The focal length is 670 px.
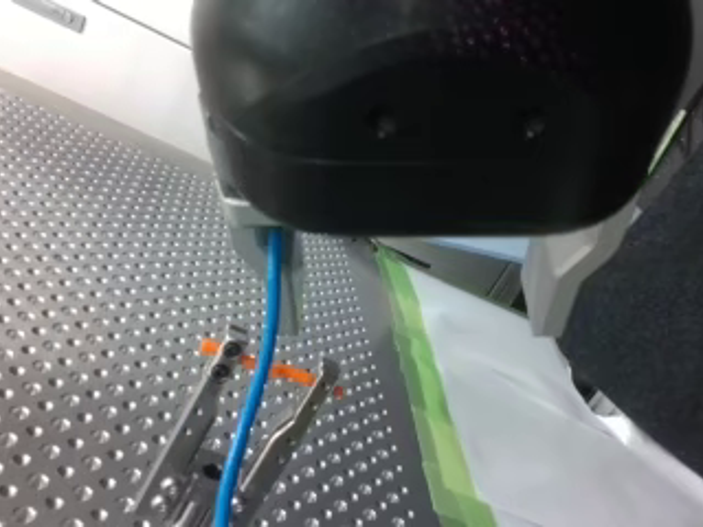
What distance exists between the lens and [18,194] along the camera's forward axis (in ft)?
1.707

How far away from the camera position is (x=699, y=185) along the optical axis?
2.623 ft

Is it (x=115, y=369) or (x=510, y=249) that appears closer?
(x=115, y=369)

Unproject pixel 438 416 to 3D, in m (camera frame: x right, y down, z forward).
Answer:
(0.070, 0.124, 0.537)

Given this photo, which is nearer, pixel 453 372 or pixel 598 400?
pixel 453 372

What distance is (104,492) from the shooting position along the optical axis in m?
0.316

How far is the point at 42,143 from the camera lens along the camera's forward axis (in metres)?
0.617

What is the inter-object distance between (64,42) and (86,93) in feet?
0.280

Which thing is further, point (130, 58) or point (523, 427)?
point (130, 58)

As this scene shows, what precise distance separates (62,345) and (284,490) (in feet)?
0.504

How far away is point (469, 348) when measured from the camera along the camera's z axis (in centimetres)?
71.2

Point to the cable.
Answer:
[262,363]

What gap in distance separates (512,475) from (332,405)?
16.3 centimetres

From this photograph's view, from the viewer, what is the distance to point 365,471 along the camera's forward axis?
430 mm

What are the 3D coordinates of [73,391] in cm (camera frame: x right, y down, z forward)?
(-15.0, 7.0, 36.5)

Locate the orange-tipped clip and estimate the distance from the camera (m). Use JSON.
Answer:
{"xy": [203, 409], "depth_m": 0.170}

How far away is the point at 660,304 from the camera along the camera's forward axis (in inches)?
31.21

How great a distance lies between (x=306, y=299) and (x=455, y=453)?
193 millimetres

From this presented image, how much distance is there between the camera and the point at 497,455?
53.9cm
